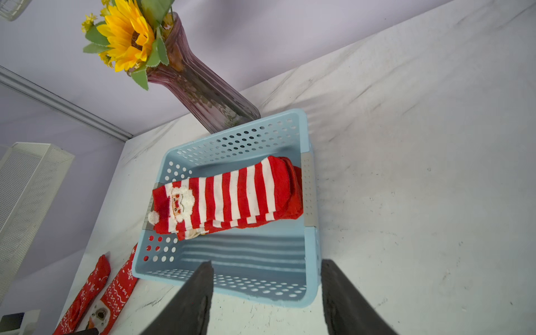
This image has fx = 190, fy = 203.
How much more forward travel do the fingers need to be level with the blue basket at (265, 260)?
(a) 2.4 inches (b) 11.0 inches (c) 23.5 inches (d) 5.2 inches
=> (d) 5.2 inches
